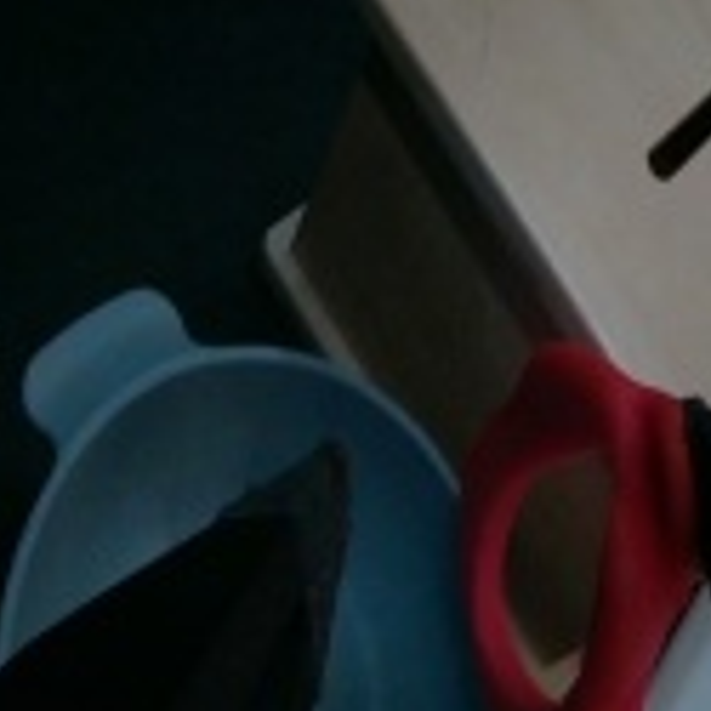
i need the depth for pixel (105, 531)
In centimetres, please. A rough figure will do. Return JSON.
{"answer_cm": 23}
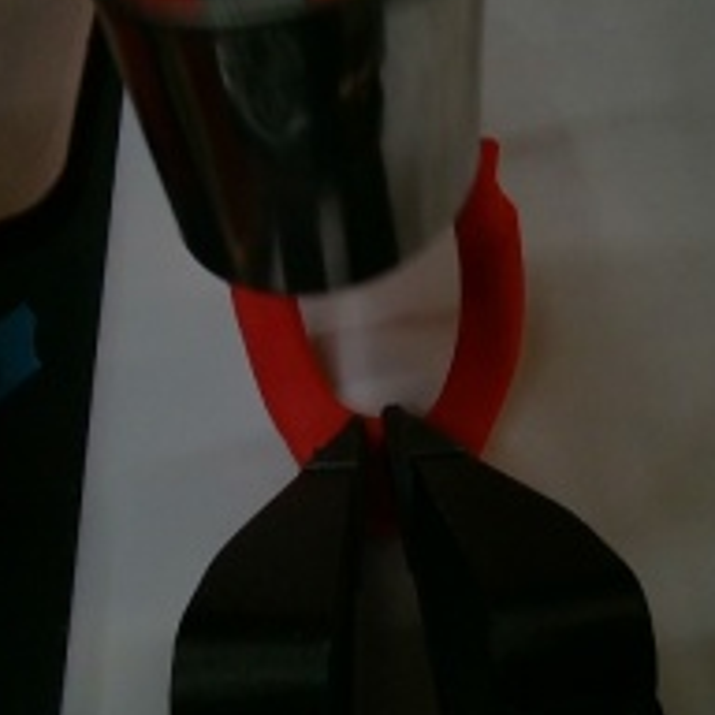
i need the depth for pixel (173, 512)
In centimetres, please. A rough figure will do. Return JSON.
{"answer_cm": 16}
